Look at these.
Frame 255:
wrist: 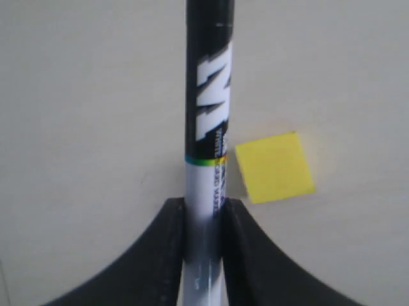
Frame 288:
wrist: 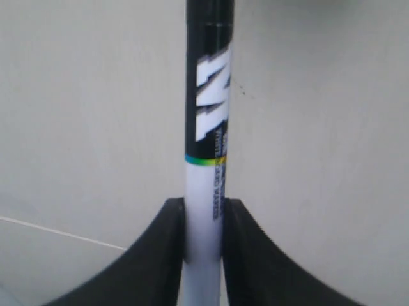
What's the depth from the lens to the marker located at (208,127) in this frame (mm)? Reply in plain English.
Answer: From the viewpoint of this photo, the marker located at (208,127) is 89 mm away.
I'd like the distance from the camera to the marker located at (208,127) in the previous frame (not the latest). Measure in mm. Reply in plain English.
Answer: The marker located at (208,127) in the previous frame (not the latest) is at a depth of 90 mm.
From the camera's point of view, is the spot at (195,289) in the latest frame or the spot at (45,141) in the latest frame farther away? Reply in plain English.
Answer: Of the spot at (45,141) in the latest frame and the spot at (195,289) in the latest frame, the more distant from the viewpoint is the spot at (45,141) in the latest frame.
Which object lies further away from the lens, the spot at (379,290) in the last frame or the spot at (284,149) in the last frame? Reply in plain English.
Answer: Of the spot at (379,290) in the last frame and the spot at (284,149) in the last frame, the camera is farther from the spot at (379,290) in the last frame.
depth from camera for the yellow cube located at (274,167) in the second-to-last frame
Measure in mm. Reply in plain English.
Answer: Seen from the camera, the yellow cube located at (274,167) in the second-to-last frame lies at a depth of 295 mm.
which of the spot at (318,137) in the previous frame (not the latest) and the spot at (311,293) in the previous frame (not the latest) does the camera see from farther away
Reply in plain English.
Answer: Of the spot at (318,137) in the previous frame (not the latest) and the spot at (311,293) in the previous frame (not the latest), the more remote from the camera is the spot at (318,137) in the previous frame (not the latest).
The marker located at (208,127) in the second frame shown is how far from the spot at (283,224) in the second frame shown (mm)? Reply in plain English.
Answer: The real-world distance between the spot at (283,224) in the second frame shown and the marker located at (208,127) in the second frame shown is approximately 226 mm.
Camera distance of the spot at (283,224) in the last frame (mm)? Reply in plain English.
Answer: The distance between the lens and the spot at (283,224) in the last frame is 288 mm.
